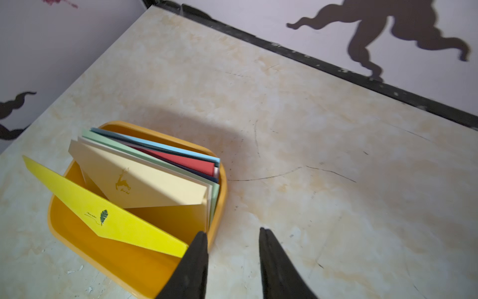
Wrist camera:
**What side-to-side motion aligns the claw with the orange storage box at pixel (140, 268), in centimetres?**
left: 11.5 cm

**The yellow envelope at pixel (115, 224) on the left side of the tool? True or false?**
true

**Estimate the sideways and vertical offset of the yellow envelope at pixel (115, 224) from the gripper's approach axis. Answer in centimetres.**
left: 12.2 cm, then down: 5.9 cm

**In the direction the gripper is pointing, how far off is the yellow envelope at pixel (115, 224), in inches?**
2.2 in

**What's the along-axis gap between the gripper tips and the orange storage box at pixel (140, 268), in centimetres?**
5.7 cm

